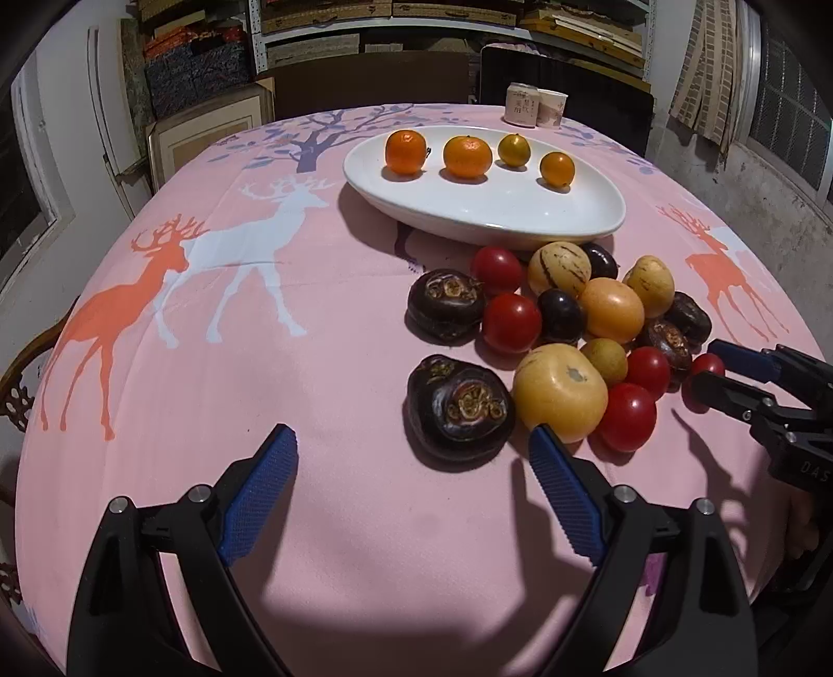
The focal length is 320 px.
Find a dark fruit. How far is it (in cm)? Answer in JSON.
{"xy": [461, 410], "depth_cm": 11.9}
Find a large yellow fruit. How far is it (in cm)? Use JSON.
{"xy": [556, 386], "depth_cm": 11.4}
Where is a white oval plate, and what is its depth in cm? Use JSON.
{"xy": [510, 208], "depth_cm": 24.8}
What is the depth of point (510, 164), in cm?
30.4
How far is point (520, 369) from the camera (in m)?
0.126
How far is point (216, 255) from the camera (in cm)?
21.1
